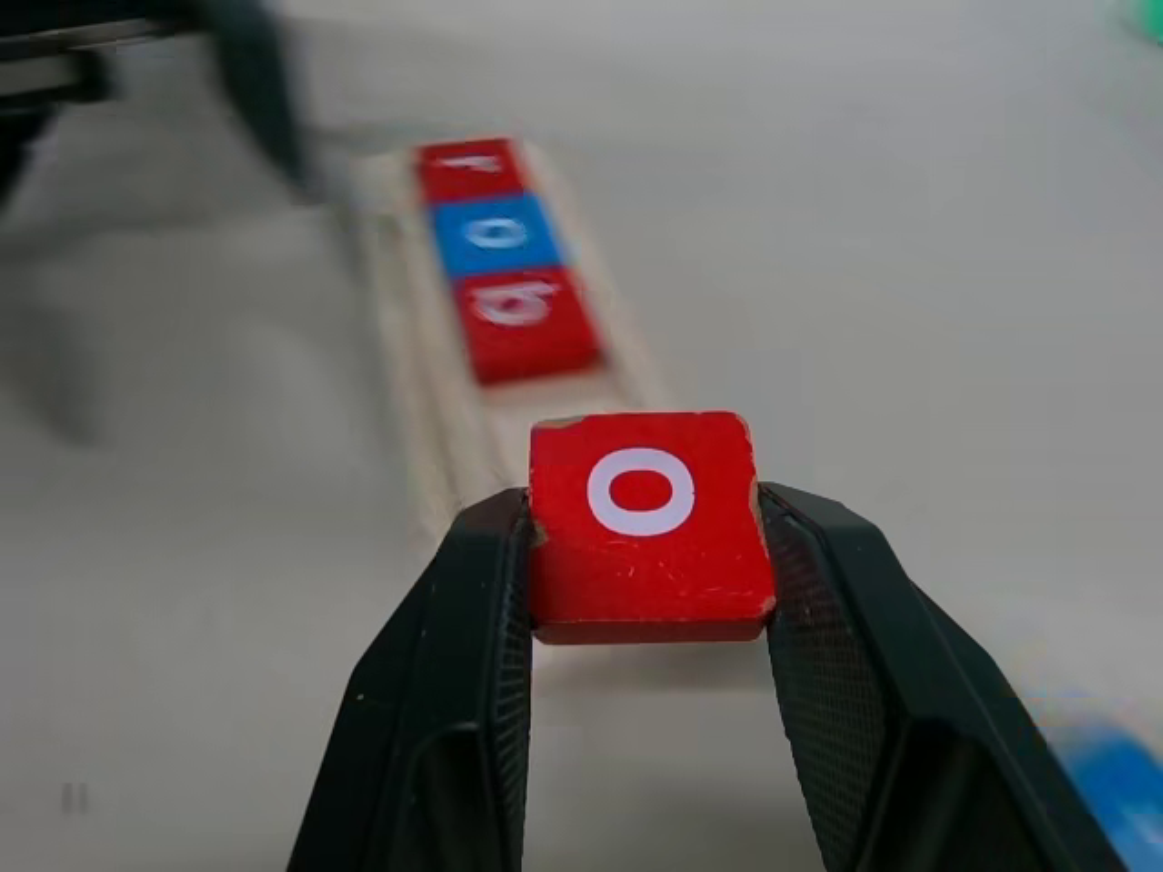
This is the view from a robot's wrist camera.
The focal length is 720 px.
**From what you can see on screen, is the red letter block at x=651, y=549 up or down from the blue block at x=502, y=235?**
Down

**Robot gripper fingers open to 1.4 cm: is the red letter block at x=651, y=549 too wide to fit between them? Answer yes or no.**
Yes

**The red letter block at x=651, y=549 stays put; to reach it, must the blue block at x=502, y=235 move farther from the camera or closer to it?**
Closer

